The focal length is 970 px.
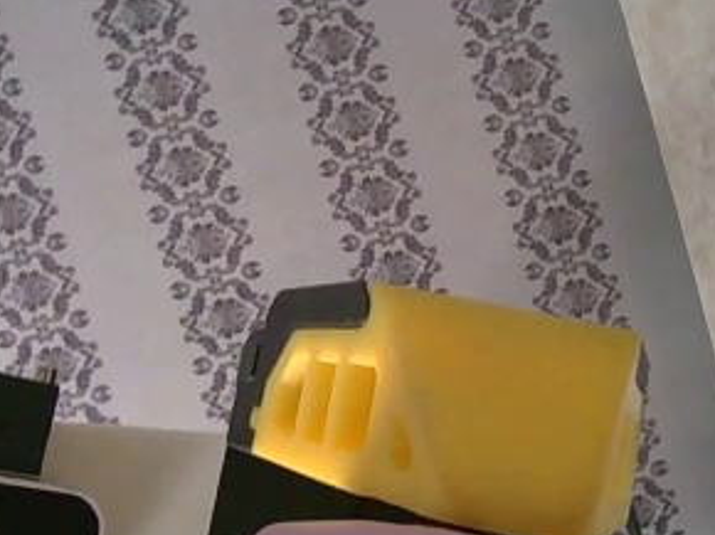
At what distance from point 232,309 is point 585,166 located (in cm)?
29.8

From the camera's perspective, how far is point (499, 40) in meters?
0.767

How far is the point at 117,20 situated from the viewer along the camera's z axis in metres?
0.748

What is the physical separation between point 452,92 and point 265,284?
209 mm

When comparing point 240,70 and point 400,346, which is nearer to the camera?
point 400,346

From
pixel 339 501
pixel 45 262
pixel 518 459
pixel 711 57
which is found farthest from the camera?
pixel 45 262

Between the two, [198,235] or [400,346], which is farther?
[198,235]

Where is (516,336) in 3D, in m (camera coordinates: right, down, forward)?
(0.018, 0.008, 0.108)

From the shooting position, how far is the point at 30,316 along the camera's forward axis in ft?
2.415

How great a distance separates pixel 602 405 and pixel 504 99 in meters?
0.687

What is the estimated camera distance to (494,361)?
0.106 metres

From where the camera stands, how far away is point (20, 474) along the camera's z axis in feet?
0.539

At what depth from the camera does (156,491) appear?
0.176 metres

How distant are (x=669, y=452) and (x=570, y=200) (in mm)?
216

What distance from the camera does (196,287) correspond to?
2.447ft

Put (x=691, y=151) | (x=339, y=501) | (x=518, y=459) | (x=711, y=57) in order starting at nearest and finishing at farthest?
1. (x=518, y=459)
2. (x=339, y=501)
3. (x=711, y=57)
4. (x=691, y=151)

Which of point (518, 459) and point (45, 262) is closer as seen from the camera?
point (518, 459)

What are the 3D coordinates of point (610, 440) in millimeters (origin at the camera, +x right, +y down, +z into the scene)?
(26, 18, 99)

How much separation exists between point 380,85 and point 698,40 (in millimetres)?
251

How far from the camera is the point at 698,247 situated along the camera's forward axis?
0.682 metres

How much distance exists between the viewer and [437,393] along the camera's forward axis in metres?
0.104

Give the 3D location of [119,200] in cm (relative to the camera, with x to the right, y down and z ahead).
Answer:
(-18.0, -5.0, 74.4)

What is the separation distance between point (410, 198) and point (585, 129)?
14.9cm
